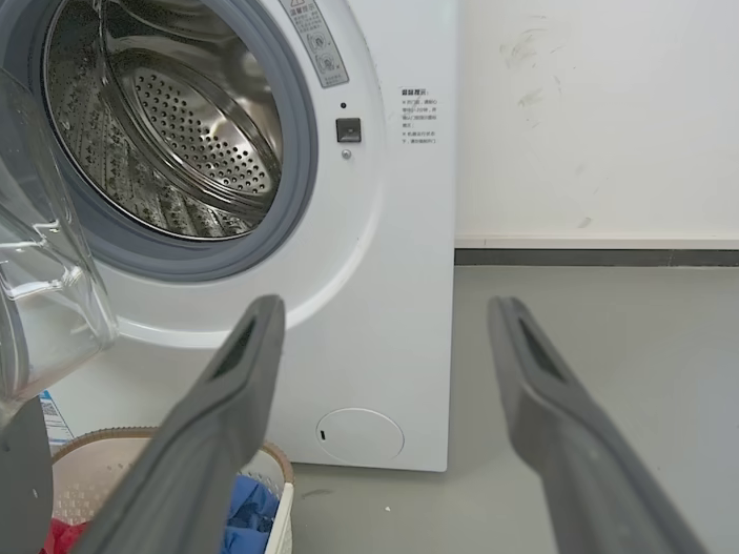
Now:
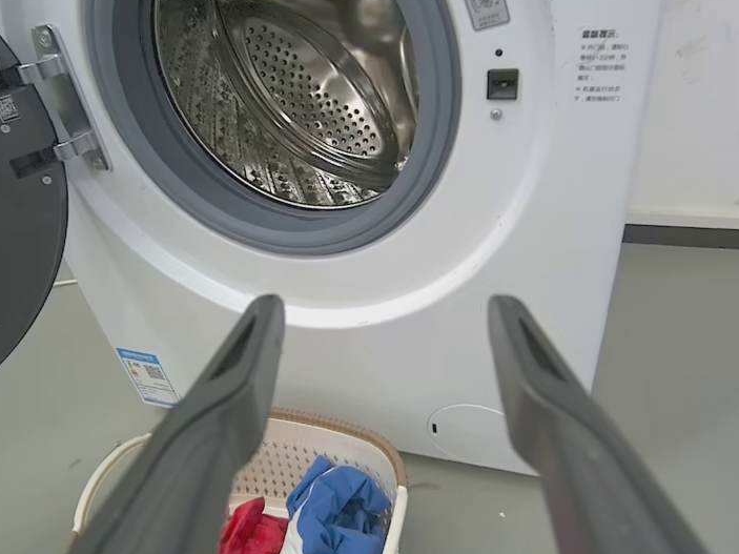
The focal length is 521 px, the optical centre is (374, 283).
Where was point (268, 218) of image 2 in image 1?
[159, 250]
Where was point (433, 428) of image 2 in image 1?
[322, 434]
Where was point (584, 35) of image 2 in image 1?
[403, 93]
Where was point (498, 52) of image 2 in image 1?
[343, 104]
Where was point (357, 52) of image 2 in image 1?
[242, 99]
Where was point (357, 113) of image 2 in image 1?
[246, 154]
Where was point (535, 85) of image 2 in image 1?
[373, 131]
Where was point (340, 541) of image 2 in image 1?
[232, 540]
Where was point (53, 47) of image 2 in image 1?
out of view
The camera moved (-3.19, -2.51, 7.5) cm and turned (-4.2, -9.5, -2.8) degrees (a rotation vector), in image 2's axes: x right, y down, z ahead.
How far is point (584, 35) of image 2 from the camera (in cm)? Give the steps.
In image 1: (403, 93)
Lens distortion: small
Without the rotation = (403, 93) rotated by (4.2, 9.5, 2.8) degrees = (504, 47)
Parallax in x = 504 - 584 = -80 px
Pixels from centre = 504 - 374 = 130 px
Depth = (focal length · move right - pixels from centre · move ahead) / parallax = (521 · (-3.19) - 130 · 7.5) / (-80) = (-1661.99 - 975) / (-80) = -2636.99 / (-80) = 33.0 cm
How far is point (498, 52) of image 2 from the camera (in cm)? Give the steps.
In image 1: (343, 104)
Lens distortion: small
Without the rotation = (343, 104) rotated by (4.2, 9.5, 2.8) degrees = (440, 60)
Parallax in x = 440 - 498 = -58 px
Pixels from centre = 440 - 374 = 66 px
Depth = (focal length · move right - pixels from centre · move ahead) / parallax = (521 · (-3.19) - 66 · 7.5) / (-58) = (-1661.99 - 495) / (-58) = -2156.99 / (-58) = 37.2 cm
